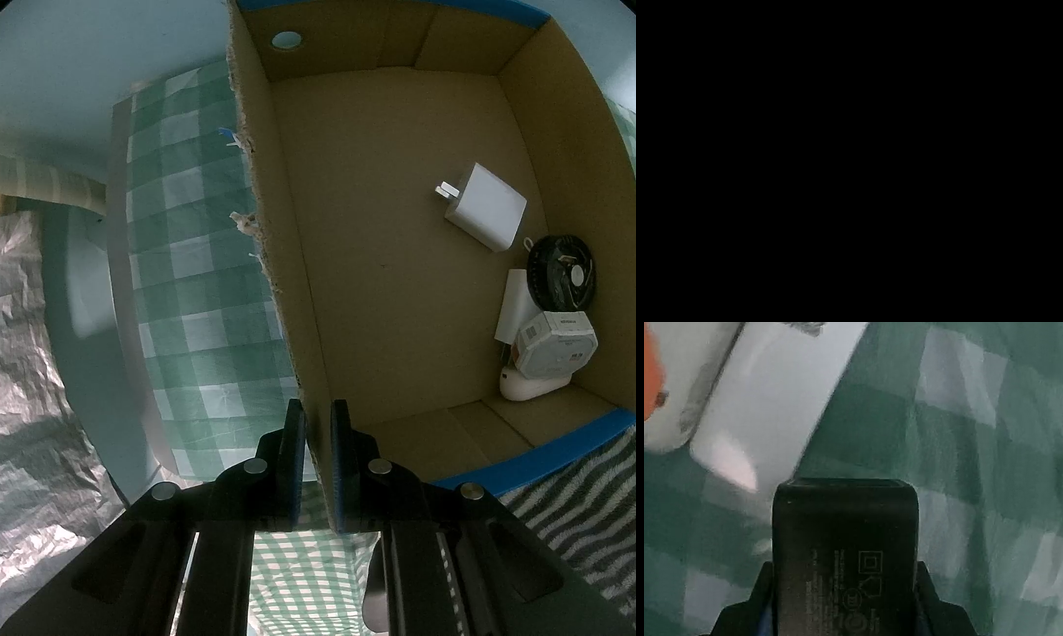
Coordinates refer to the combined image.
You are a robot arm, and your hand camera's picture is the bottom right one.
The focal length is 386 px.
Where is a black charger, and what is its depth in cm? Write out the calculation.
Position in the image: (846, 591)
Opposite edges: (774, 589), (914, 592)
Size in the image = √((914 − 774)² + (592 − 589)²) = 140 px
Real size ≈ 3.8 cm
Depth = focal length × real size ÷ size in the image = 386 × 3.8 ÷ 140 = 10.5 cm
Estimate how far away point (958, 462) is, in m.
0.139
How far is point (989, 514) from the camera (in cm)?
14.0
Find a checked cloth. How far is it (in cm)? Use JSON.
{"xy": [1046, 399], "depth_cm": 13.4}
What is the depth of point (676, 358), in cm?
11.6
